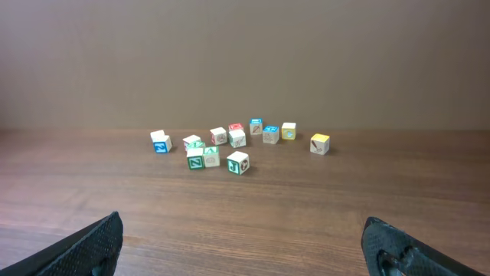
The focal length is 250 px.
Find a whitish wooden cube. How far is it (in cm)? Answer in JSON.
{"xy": [237, 160], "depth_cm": 45.5}
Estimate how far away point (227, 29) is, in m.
0.555
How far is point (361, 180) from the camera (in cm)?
41.7
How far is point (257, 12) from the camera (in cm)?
52.8
